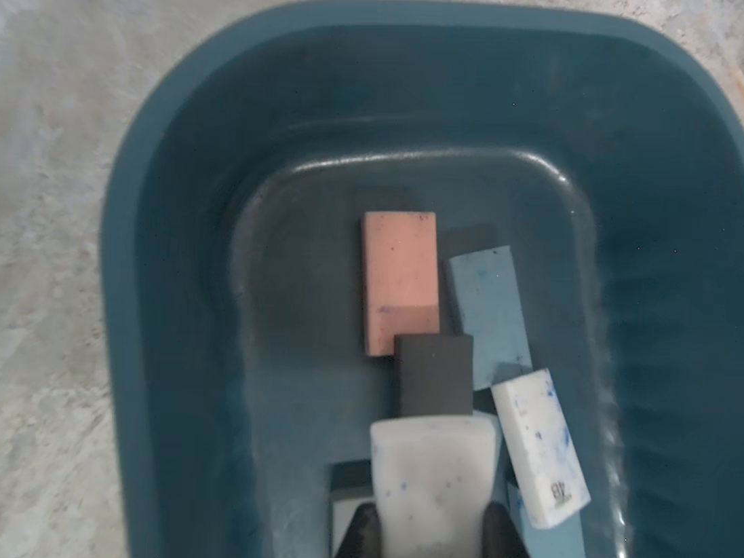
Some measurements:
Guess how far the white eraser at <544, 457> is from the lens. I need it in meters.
0.153 m
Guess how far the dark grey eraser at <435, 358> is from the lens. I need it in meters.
0.143 m
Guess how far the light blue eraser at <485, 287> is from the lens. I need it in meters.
0.160 m
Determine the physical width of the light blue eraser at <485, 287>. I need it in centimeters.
2.3 cm
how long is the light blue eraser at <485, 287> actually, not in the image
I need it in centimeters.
4.4 cm
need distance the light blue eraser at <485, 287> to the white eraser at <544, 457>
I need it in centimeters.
5.6 cm
